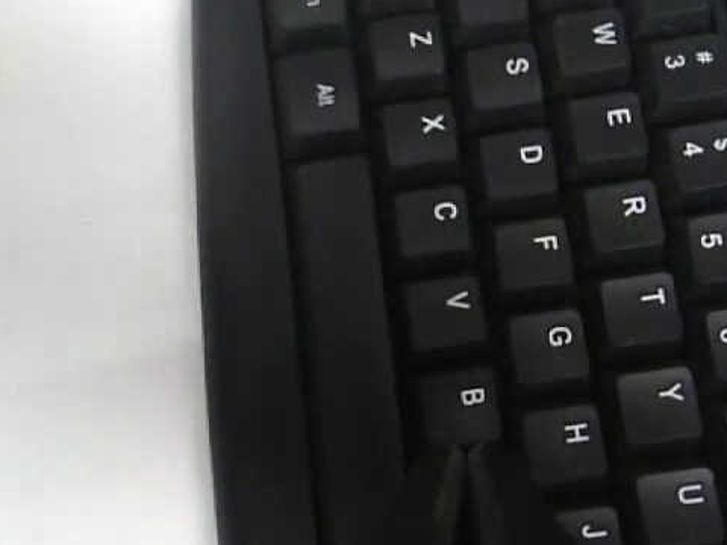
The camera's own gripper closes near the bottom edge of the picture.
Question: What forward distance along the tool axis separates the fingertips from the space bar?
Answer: 4.1 cm.

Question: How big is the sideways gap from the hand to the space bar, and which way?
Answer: Left 2.5 cm.

